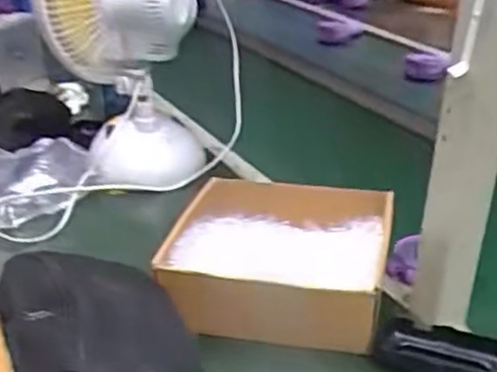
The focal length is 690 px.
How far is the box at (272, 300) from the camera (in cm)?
69.4
